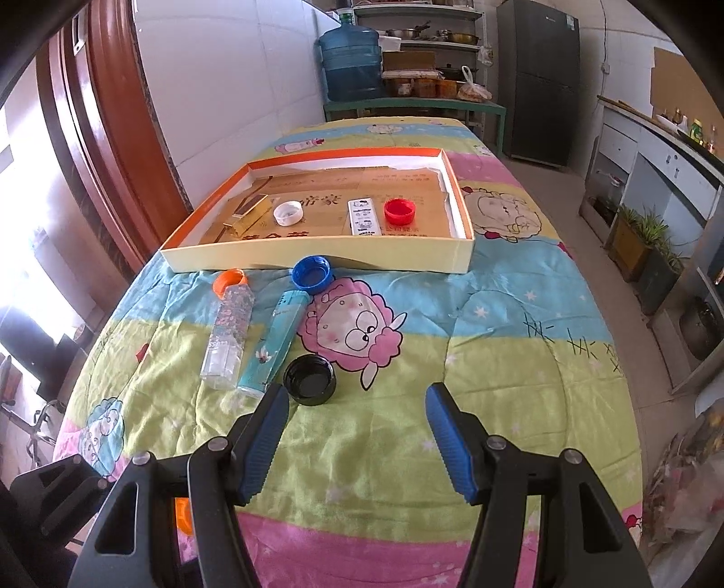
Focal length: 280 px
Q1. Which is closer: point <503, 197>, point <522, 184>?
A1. point <503, 197>

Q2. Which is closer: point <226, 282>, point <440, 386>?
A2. point <440, 386>

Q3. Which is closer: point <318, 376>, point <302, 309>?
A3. point <318, 376>

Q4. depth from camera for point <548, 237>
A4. 0.234 metres

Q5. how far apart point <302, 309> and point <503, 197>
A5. 0.278 metres

